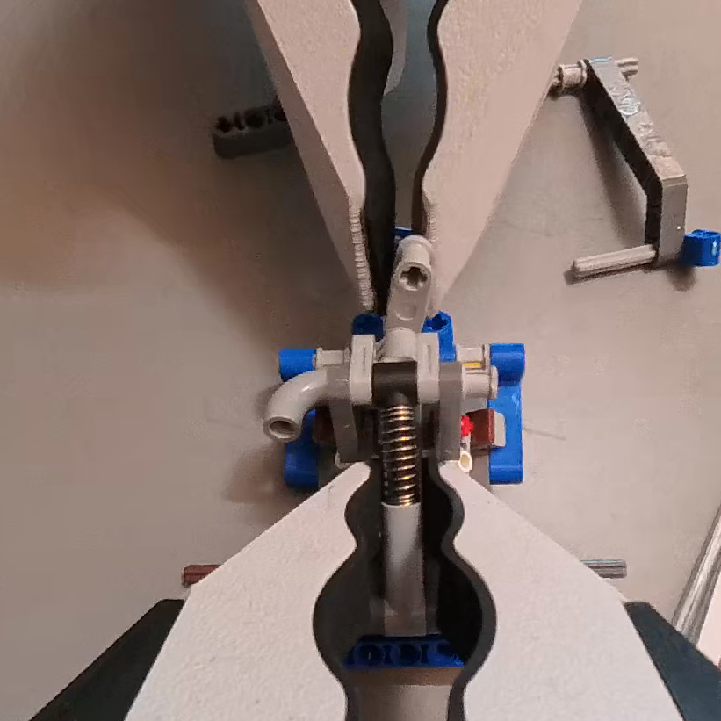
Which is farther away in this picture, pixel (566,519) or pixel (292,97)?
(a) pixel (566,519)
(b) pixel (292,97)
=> a
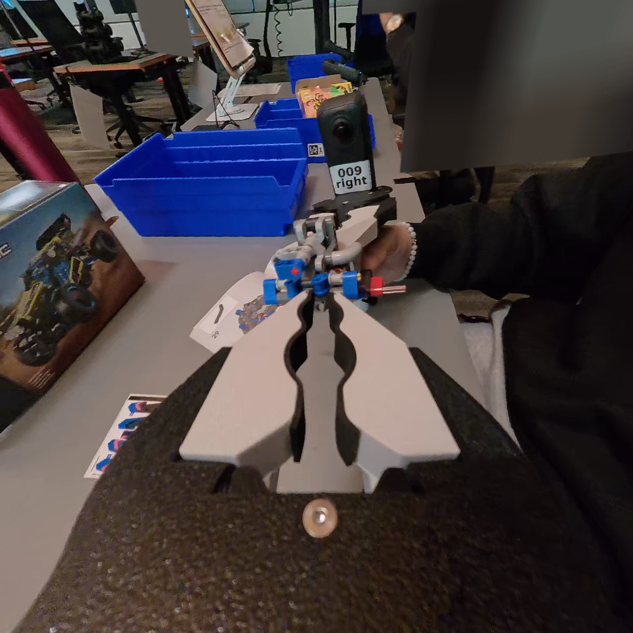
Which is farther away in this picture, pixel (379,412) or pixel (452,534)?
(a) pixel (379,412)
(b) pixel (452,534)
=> a
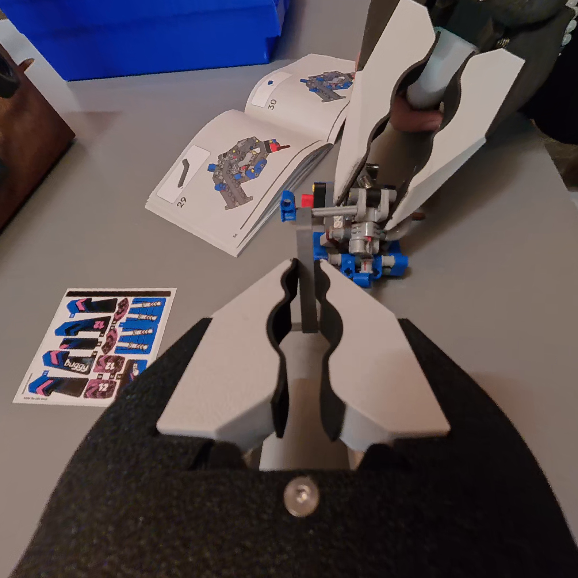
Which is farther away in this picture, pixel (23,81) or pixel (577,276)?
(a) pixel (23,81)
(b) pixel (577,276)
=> a
